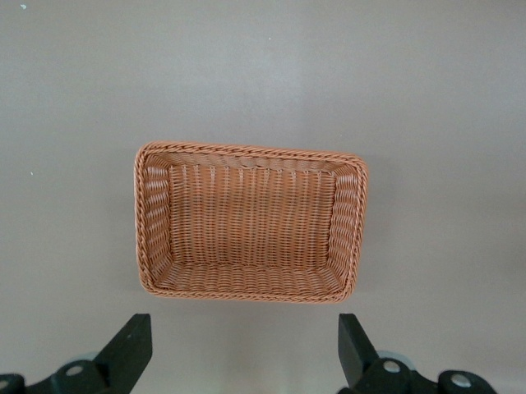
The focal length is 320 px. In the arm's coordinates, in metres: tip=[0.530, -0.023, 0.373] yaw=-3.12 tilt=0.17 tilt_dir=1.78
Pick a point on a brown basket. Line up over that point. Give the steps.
Brown basket: pixel (246, 153)
Going straight down, the gripper lands at: (252, 182)
Gap right in the picture ≈ -0.005 m
Gap up in the picture ≈ 0.054 m
Picture right, in the arm's axes = (cos(yaw), sin(yaw)) = (cos(-3.12), sin(-3.12)) = (-1.000, -0.022)
Picture up, in the arm's axes = (-sin(yaw), cos(yaw)) = (0.022, -1.000)
Move = gap right × picture right + gap up × picture up = -0.005 × (-1.000, -0.022) + 0.054 × (0.022, -1.000) = (0.006, -0.054) m
Goal = tip + move = (0.530, -0.023) + (0.006, -0.054) = (0.536, -0.077) m
Distance to move = √(0.006² + (-0.054)²) = 0.054 m
Lined up to begin with (within 0.02 m)? 0.054 ≥ 0.02, so no
